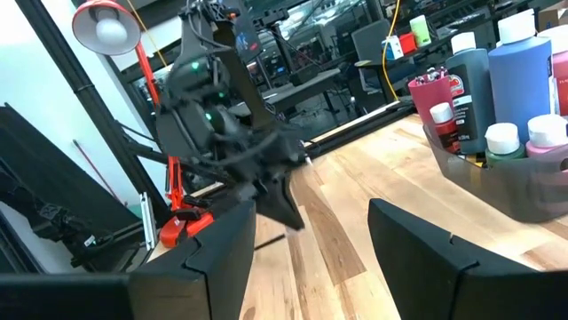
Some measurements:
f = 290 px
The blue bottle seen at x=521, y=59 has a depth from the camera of 27.6cm.
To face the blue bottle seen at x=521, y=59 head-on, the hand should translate 21.2cm to the right and 5.0cm up.
